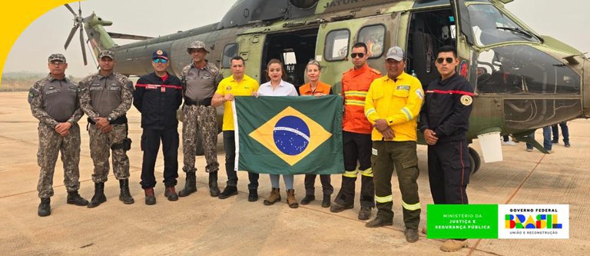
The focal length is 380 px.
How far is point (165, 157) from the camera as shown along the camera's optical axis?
17.5ft

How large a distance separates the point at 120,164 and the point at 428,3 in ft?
16.9

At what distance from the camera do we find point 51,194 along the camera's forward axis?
473cm

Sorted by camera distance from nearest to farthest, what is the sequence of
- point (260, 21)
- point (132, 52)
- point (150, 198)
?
1. point (150, 198)
2. point (260, 21)
3. point (132, 52)

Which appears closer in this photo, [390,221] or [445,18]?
[390,221]

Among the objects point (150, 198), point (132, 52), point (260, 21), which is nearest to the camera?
point (150, 198)

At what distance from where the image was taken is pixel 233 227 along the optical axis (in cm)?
412

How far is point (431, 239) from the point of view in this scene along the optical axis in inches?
148

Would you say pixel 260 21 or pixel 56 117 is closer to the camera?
pixel 56 117

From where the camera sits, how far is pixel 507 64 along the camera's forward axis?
5406 mm

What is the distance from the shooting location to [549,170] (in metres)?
7.12

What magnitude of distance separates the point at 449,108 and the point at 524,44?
2.92 meters

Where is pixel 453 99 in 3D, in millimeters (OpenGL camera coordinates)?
(1497, 268, -3568)

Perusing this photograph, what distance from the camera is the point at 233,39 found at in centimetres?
849

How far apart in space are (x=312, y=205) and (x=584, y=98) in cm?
395

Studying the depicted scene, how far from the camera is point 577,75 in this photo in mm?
5148

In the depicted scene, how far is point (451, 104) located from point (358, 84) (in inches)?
45.5

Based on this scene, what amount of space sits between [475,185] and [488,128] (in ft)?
3.21

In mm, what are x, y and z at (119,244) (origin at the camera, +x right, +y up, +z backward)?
(-1720, -1137, -3705)

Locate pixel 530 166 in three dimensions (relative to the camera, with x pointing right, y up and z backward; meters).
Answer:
(4.64, -0.76, -7.45)

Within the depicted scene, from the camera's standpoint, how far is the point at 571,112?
17.0 feet

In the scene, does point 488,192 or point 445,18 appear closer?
point 488,192

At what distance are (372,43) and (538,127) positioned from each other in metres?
2.75
